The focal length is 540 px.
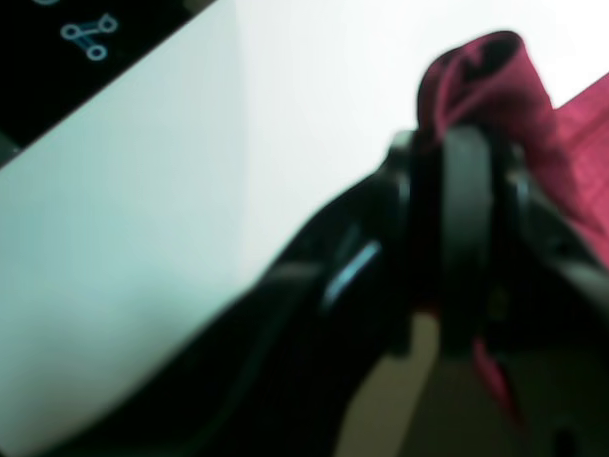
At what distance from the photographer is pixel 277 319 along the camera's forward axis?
73 mm

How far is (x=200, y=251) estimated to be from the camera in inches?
9.64

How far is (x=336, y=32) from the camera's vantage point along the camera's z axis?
27.5 cm

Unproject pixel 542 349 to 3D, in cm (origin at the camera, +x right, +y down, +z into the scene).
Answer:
(3.7, 1.9, 8.1)

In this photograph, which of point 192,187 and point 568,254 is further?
point 192,187

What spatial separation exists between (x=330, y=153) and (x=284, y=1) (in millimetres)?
88

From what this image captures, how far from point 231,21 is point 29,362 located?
17.1cm

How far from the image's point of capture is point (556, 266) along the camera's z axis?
75 millimetres

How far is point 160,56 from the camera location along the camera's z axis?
0.902 feet

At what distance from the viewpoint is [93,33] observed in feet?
2.499

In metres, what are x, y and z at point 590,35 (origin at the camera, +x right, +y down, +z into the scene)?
(0.155, -0.107, 0.268)

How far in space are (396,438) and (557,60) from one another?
203 mm

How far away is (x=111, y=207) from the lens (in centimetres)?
25.3

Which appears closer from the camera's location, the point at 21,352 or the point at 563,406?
the point at 563,406

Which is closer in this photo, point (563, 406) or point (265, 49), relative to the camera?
point (563, 406)

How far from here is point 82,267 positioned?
247mm

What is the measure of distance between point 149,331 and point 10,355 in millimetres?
49

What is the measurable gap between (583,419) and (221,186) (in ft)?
0.670

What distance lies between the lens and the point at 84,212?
0.833ft

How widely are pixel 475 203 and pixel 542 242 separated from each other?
0.68 inches

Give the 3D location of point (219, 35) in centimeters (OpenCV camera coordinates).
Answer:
(-4.0, -9.4, 27.7)
